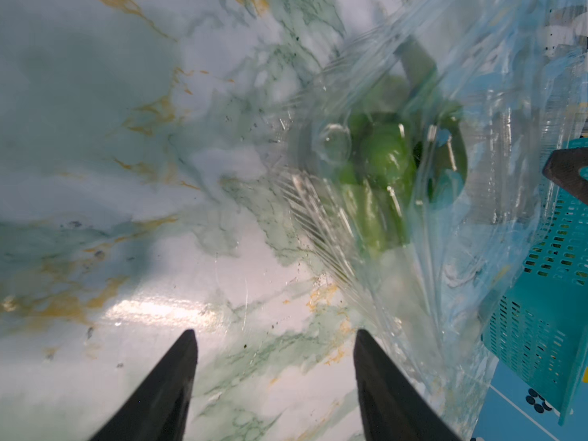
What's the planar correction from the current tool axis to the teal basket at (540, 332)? right by 0.305 m and down by 0.181 m
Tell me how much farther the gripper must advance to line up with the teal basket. ~0.140 m
